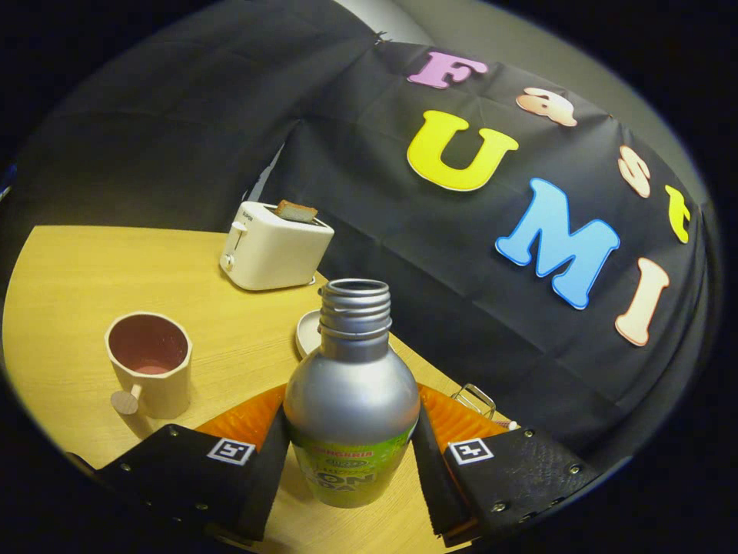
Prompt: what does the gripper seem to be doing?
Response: holding an open bottle, maybe to pour it

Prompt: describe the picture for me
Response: a gripper with orange and black fingers holds an open silver bottle over a wooden table with a mug and a toaster, with colorful letters on a black cloth behind.

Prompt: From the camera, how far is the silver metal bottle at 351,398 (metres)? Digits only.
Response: 0.087

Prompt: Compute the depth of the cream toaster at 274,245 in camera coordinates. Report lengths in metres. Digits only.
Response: 0.430

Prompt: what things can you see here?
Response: bottle, mug, toaster with bread, white dish, table, colorful letters, black cloth, gripper

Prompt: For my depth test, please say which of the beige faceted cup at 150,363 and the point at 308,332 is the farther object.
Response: point at 308,332

